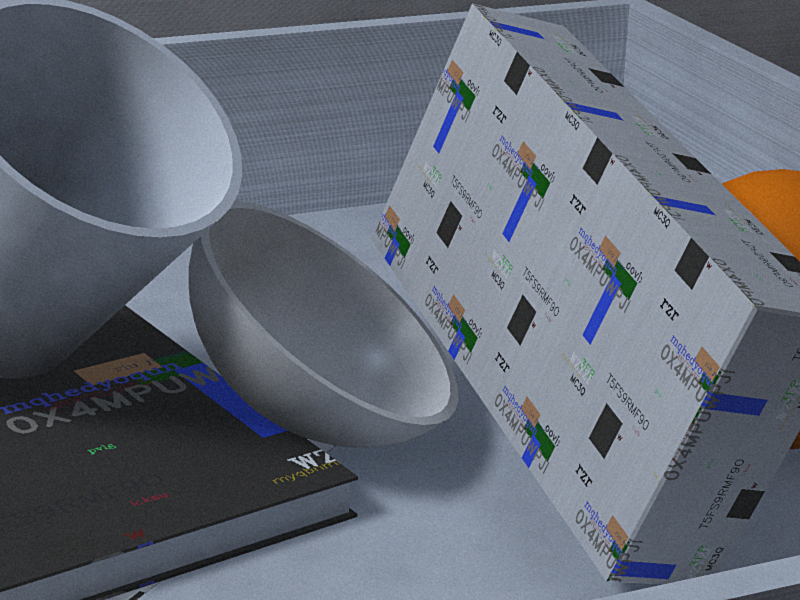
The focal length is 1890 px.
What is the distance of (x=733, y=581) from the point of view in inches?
14.15

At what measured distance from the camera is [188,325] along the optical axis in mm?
634

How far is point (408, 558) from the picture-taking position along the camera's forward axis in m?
0.501

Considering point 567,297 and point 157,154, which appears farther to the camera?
point 157,154

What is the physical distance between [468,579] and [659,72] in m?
0.307

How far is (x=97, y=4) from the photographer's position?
3.366 ft

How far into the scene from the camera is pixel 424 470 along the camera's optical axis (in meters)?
0.546

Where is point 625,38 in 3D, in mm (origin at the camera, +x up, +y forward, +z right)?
(105, 759, 90)

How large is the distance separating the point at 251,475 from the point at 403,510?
4.4 centimetres

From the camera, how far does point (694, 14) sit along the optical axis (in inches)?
44.98

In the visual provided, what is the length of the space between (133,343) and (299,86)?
16.0 cm

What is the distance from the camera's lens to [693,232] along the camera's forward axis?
0.467 m

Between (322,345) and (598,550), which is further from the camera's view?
(322,345)

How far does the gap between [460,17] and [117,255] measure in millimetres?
272

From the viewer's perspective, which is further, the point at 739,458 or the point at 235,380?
the point at 235,380

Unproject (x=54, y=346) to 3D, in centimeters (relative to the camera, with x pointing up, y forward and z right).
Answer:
(-1.3, 53.2, -9.7)

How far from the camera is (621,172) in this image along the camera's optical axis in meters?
0.491
